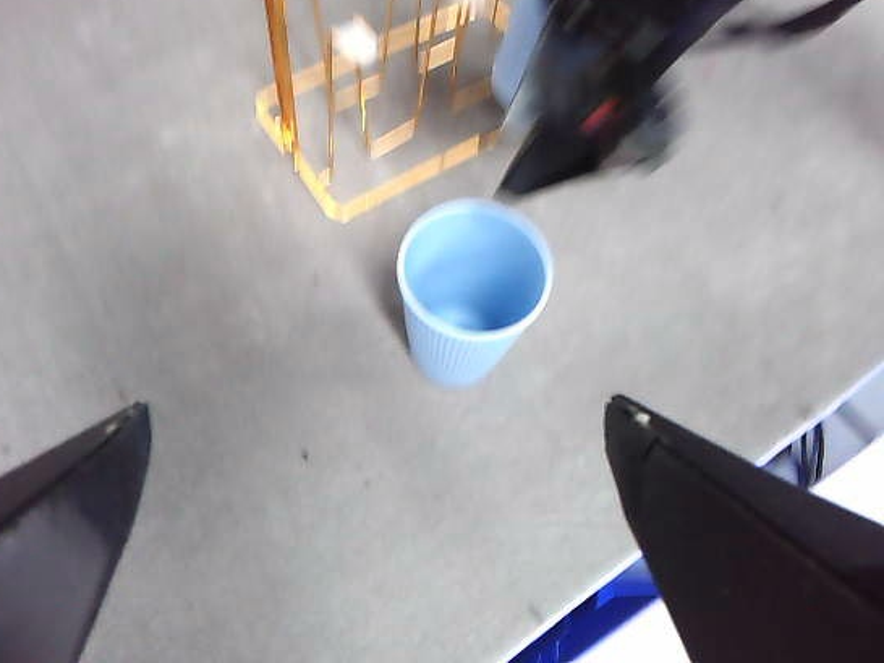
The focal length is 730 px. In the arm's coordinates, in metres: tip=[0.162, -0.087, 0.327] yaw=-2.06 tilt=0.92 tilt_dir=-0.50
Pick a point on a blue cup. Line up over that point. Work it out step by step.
Blue cup: at (475, 265)
Spot straight below the gripper: (374, 641)
Error right in the image ≈ 0.063 m
Error up in the image ≈ 0.203 m
Image right, in the arm's axes = (cos(yaw), sin(yaw)) = (cos(-2.06), sin(-2.06)) = (-0.470, -0.883)
Image up, in the arm's axes = (-sin(yaw), cos(yaw)) = (0.883, -0.470)
Move = error right * image right + error up * image up = 0.063 * (-0.470, -0.883) + 0.203 * (0.883, -0.470) = (0.150, -0.151) m
Goal = tip + move = (0.162, -0.087) + (0.150, -0.151) = (0.312, -0.238) m
Distance to move = sqrt(0.150^2 + (-0.151)^2) = 0.213 m
Lined up before moving (within 0.02 m)? 0.213 >= 0.02, so no
